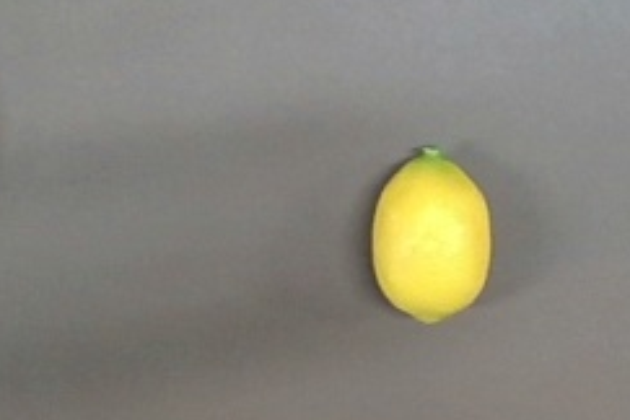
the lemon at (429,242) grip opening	6 centimeters
